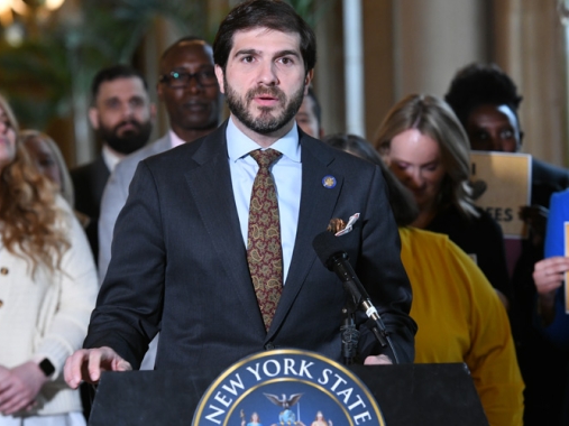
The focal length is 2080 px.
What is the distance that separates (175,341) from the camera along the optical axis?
523 cm

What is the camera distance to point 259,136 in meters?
5.35

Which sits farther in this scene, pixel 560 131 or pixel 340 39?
pixel 340 39

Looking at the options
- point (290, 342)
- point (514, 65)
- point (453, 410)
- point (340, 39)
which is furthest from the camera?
point (340, 39)

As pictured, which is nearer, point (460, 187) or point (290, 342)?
point (290, 342)

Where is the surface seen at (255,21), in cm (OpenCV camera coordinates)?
(-7, -48, 521)

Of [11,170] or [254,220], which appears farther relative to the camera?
[11,170]

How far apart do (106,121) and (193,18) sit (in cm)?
883

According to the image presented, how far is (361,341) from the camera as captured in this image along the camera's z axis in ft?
16.7

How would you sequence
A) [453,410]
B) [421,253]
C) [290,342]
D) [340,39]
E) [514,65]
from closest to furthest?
1. [453,410]
2. [290,342]
3. [421,253]
4. [514,65]
5. [340,39]

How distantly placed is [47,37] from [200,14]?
16.1 metres

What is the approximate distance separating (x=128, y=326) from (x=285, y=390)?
107cm

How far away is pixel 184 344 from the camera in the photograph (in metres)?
5.21

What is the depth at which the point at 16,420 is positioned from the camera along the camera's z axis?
27.1ft

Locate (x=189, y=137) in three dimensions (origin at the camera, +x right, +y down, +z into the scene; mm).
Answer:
(-425, -338, 9280)

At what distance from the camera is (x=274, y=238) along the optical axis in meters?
5.22

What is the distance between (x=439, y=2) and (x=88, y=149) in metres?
26.2

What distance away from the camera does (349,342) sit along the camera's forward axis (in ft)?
15.2

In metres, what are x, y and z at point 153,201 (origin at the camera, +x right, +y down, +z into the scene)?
(-0.33, -0.03, 5.29)

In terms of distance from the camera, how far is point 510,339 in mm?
7571

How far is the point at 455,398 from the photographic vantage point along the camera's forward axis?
423cm

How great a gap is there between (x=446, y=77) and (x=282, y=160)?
1045 centimetres

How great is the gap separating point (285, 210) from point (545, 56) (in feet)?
42.5
